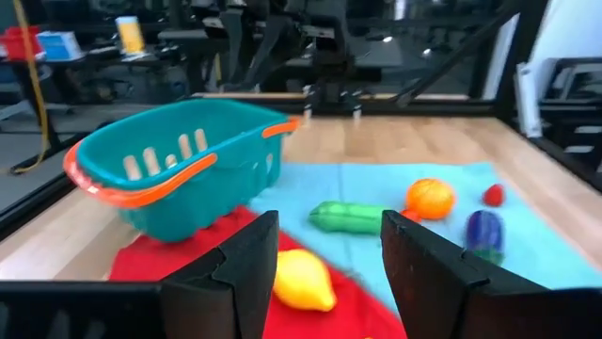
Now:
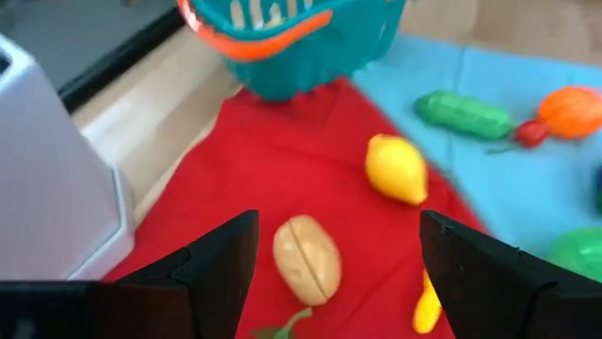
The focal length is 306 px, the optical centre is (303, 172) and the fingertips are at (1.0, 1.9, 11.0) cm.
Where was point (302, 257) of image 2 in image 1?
out of view
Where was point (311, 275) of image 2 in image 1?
out of view
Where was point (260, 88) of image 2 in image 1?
[157, 231]
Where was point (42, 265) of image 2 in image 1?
out of view
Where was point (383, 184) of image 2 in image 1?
[292, 297]
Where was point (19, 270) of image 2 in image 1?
out of view
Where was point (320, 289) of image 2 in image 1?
out of view
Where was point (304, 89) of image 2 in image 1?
[204, 225]
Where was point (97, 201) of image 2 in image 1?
out of view
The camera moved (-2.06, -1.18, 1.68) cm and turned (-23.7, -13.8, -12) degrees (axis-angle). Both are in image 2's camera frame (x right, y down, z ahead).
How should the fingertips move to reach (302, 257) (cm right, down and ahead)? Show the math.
Match in image 1: out of view, so can't triangulate
Depth ~ 18.1 cm
Right of the camera = (x - centre x) * depth / focal length = (302 - 303) * 18.1 / 306 = -0.1 cm
Down from the camera = (y - centre y) * depth / focal length = (257 - 172) * 18.1 / 306 = 5.0 cm
Offset = (right, down, depth) - fingertips = (-0.1, 5.0, 18.1) - (1.0, 1.9, 11.0) = (-1.1, 3.1, 7.1) cm
Would closing now pinch that exact spot? no
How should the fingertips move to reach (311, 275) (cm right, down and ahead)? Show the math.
Match in image 1: out of view, so can't triangulate
Depth ~ 17.9 cm
Right of the camera = (x - centre x) * depth / focal length = (311 - 303) * 17.9 / 306 = 0.5 cm
Down from the camera = (y - centre y) * depth / focal length = (275 - 172) * 17.9 / 306 = 6.0 cm
Offset = (right, down, depth) - fingertips = (0.5, 6.0, 17.9) - (1.0, 1.9, 11.0) = (-0.5, 4.1, 6.9) cm
Would closing now pinch that exact spot? no
